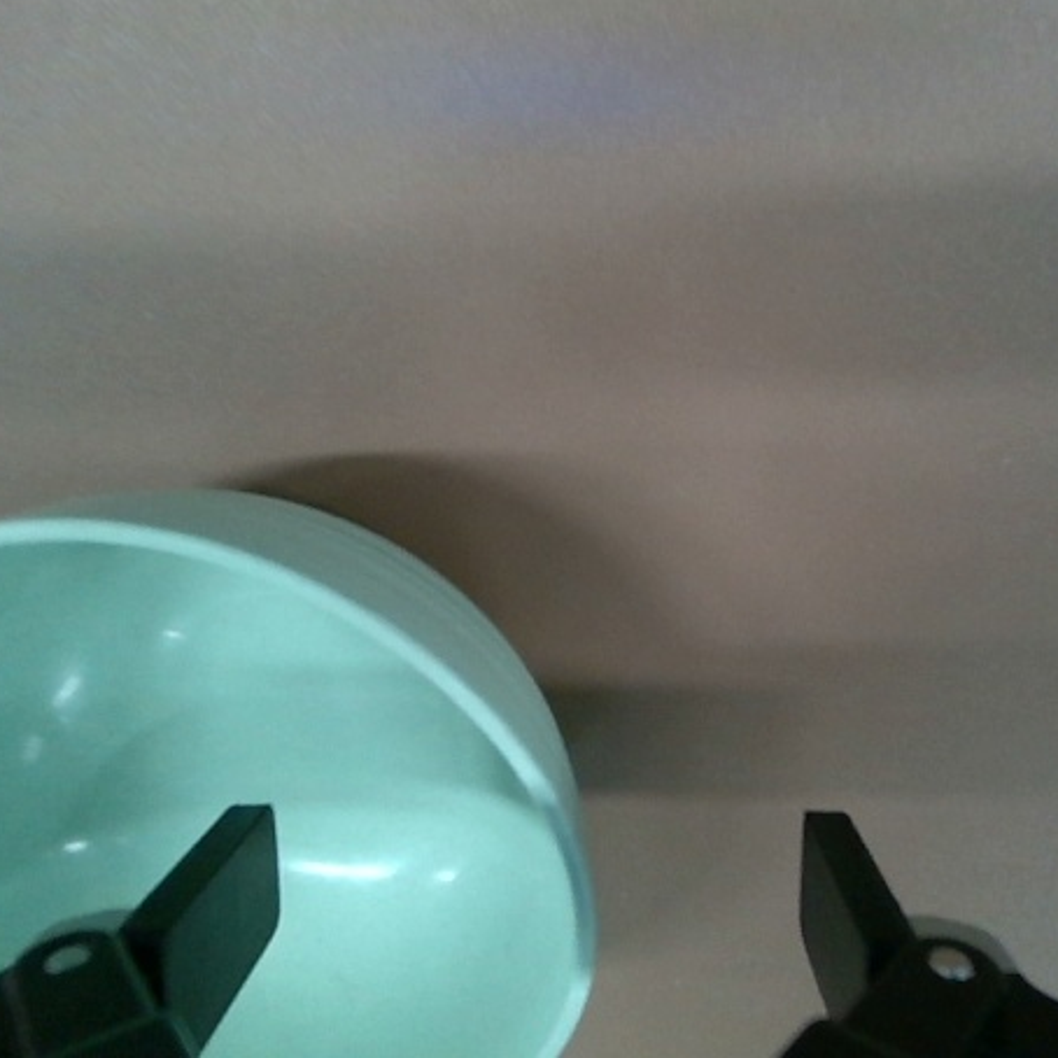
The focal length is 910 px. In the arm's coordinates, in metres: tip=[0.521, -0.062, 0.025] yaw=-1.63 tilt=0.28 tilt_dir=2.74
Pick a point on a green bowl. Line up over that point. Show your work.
Green bowl: pixel (85, 674)
Spot straight below the gripper: (568, 729)
Error right in the image: about -0.094 m
Error up in the image: about 0.019 m
Image right, in the arm's axes = (cos(yaw), sin(yaw)) = (cos(-1.63), sin(-1.63)) = (-0.059, -0.998)
Image up, in the arm's axes = (-sin(yaw), cos(yaw)) = (0.998, -0.059)
Move = error right * image right + error up * image up = -0.094 * (-0.059, -0.998) + 0.019 * (0.998, -0.059) = (0.025, 0.093) m
New position = tip + move = (0.521, -0.062) + (0.025, 0.093) = (0.546, 0.031) m
Length of the move = sqrt(0.025^2 + 0.093^2) = 0.096 m
Lined up before moving (within 0.02 m)? 0.096 >= 0.02, so no
